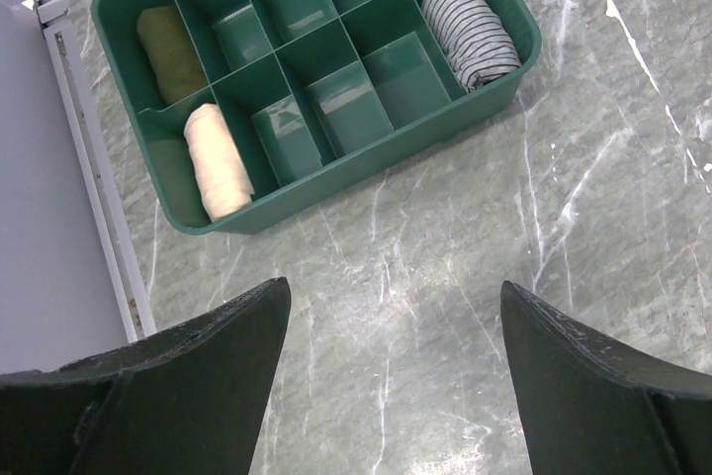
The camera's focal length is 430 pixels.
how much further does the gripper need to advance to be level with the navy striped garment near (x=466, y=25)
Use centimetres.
25.6 centimetres

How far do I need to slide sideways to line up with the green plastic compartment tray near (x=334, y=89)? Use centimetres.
6.9 centimetres left

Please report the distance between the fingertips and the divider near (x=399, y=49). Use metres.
0.318 metres

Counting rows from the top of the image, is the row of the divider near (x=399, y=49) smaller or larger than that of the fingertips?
Smaller

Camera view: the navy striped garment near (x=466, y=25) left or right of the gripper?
Right

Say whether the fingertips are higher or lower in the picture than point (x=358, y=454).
Higher

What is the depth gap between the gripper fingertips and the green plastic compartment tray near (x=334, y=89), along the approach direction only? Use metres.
0.283 metres

